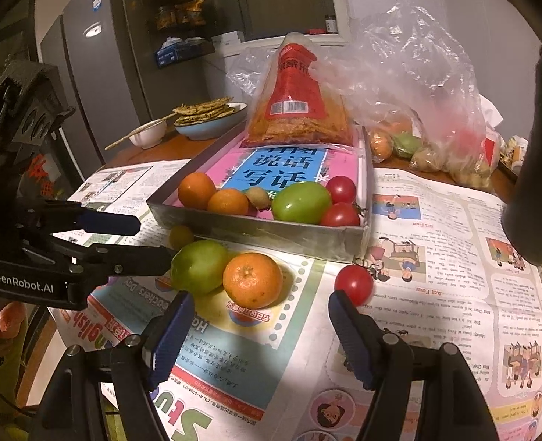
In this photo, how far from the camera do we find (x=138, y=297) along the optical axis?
174 mm

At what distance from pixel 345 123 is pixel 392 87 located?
101 mm

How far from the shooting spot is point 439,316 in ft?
0.407

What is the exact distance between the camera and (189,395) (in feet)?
0.354

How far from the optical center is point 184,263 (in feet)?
0.513

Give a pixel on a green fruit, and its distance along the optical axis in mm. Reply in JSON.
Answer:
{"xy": [199, 268], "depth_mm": 155}

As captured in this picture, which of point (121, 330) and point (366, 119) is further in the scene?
point (366, 119)

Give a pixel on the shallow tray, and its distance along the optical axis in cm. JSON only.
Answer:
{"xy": [266, 235], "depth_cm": 18.4}

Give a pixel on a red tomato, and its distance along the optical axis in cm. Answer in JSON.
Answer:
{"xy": [354, 284], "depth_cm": 13.9}

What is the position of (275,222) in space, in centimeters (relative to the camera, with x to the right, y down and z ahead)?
(0.4, 0.2, 16.8)

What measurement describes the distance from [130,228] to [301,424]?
0.657 feet

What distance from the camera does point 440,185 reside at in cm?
24.8

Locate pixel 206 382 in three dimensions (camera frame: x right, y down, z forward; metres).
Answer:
(-0.042, 0.106, 0.116)

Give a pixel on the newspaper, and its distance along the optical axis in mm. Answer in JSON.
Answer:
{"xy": [431, 308], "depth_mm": 131}

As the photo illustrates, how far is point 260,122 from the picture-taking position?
1.158 feet

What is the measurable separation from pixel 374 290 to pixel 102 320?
0.242 metres

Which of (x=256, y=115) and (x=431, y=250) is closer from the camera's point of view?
(x=431, y=250)

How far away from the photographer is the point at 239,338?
5.56 inches

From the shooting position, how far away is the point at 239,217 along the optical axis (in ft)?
0.587

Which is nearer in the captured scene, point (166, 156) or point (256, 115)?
point (256, 115)

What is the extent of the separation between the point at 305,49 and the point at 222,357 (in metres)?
0.461
